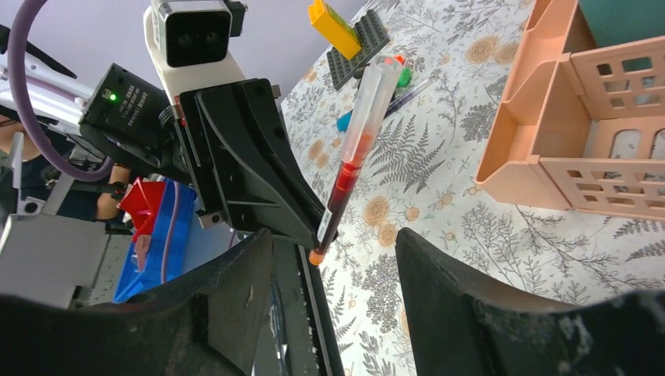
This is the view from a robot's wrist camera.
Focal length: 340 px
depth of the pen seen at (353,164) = 145 millimeters
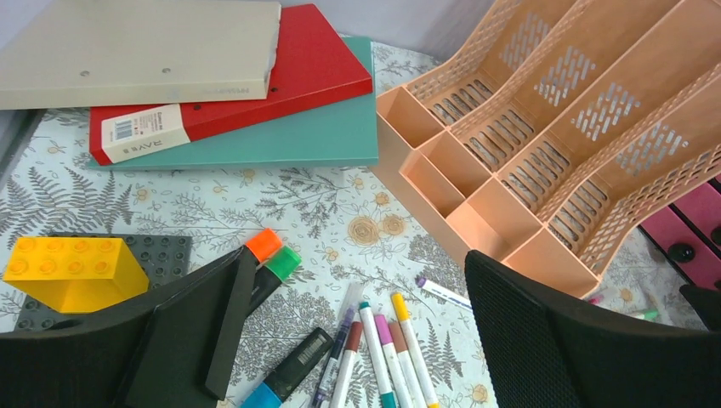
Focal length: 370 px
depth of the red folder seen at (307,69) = 437 millimeters
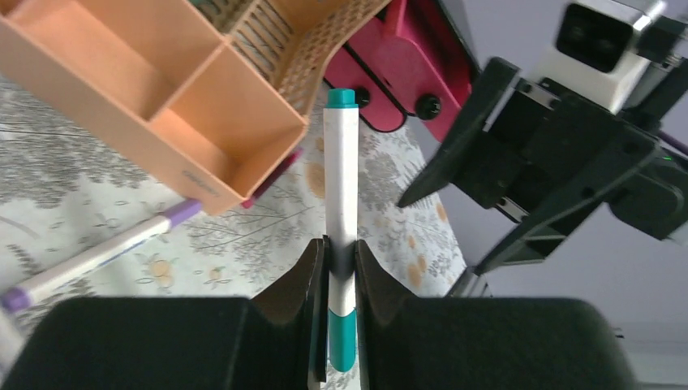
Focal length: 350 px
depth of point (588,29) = 208 millimeters
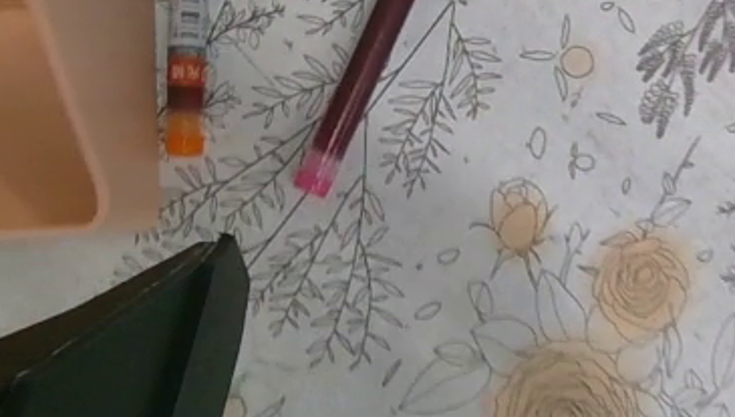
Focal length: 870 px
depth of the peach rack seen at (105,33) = 200 millimeters
